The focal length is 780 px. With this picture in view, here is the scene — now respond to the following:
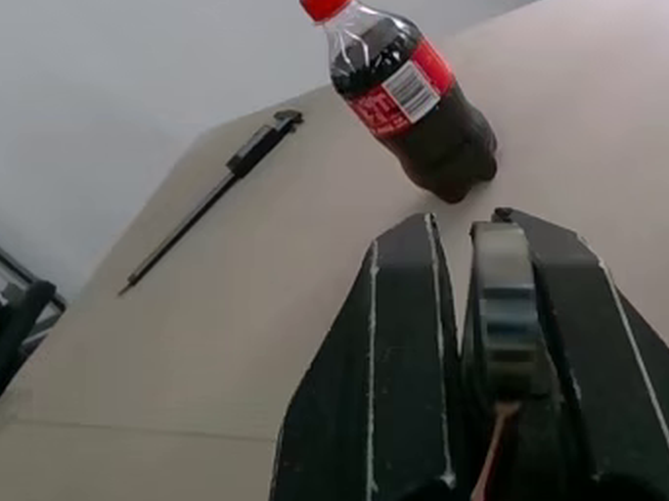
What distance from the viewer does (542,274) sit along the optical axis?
0.075 m

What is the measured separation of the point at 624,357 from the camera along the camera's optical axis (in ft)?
0.218

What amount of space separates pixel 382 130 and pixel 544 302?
37.5 cm

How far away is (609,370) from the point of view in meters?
0.065

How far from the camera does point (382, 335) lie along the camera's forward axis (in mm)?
71

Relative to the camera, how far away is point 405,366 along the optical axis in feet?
0.219

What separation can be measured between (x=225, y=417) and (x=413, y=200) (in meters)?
0.177

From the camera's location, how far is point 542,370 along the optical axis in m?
0.065

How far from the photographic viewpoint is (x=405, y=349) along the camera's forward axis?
0.069 metres

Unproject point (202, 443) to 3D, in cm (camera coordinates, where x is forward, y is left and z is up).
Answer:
(46.7, 7.6, -11.1)

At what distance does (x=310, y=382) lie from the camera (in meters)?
0.069

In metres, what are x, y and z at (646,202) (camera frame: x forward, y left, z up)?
(0.360, -0.151, 0.023)

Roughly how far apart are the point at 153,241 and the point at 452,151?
16.29 inches

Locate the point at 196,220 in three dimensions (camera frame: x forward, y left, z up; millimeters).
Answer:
(739, 129, 30)

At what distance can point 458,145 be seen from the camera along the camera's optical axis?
1.463ft
